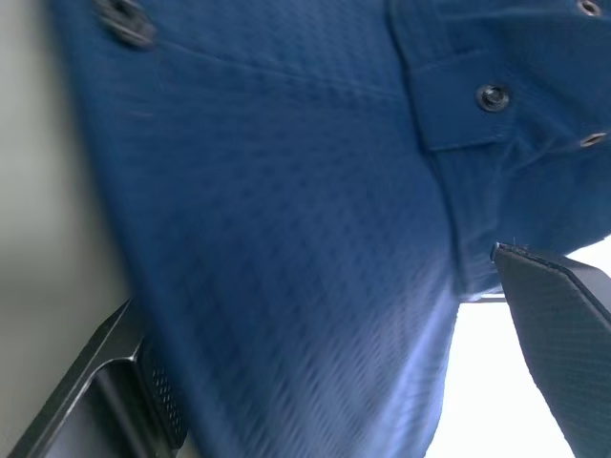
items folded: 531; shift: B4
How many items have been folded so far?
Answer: 531 items
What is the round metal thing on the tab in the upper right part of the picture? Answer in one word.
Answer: Snap
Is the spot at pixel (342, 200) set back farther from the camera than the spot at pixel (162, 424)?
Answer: yep
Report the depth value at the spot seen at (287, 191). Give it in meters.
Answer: The z-distance from the camera to the spot seen at (287, 191) is 0.081 metres.
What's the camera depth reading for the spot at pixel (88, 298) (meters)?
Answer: From where the picture was taken, the spot at pixel (88, 298) is about 0.073 metres away.
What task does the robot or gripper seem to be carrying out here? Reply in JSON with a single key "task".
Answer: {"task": "handling a piece of blue fabric"}
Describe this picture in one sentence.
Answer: A close-up shows blue textured fabric with stitched seams and metal snaps or eyelets, with dark gripper fingers at the lower left and right edges.
